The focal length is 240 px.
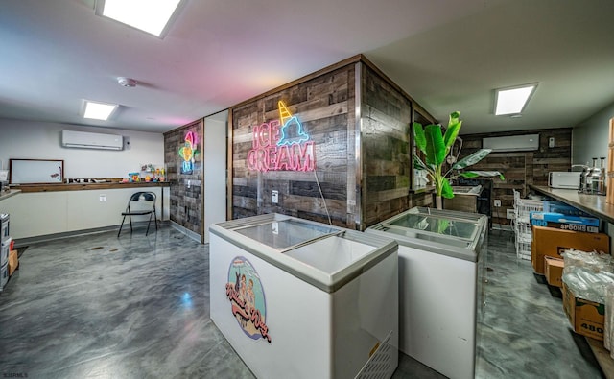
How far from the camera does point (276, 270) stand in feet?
4.17

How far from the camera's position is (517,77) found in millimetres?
2223

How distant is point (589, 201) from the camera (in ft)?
6.82

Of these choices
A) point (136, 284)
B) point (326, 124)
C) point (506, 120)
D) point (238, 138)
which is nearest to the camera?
point (326, 124)

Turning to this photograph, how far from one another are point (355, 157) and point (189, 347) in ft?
6.29

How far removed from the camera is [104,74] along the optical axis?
2270 mm

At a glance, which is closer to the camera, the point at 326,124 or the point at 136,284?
the point at 326,124

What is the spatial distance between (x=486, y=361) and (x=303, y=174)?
2.00 metres

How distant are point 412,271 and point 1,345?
2985mm

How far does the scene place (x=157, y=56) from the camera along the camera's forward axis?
191cm

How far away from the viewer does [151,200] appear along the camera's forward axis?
207 inches

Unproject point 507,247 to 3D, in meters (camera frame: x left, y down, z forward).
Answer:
(-3.41, 0.98, 4.02)

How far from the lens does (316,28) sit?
1547mm

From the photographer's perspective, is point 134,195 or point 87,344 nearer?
point 87,344

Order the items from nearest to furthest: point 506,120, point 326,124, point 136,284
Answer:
point 326,124 → point 136,284 → point 506,120

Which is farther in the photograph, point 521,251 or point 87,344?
point 521,251

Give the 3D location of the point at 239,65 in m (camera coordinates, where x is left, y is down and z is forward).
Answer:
(0.60, -1.10, 2.10)

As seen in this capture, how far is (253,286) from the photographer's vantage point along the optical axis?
1.45 m

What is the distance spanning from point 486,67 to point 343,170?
153cm

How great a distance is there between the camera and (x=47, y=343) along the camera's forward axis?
5.74 feet

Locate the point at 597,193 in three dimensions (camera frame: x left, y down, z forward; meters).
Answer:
(-3.47, 0.05, 2.82)

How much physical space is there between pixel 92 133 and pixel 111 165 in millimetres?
709

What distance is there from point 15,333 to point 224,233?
6.00 feet
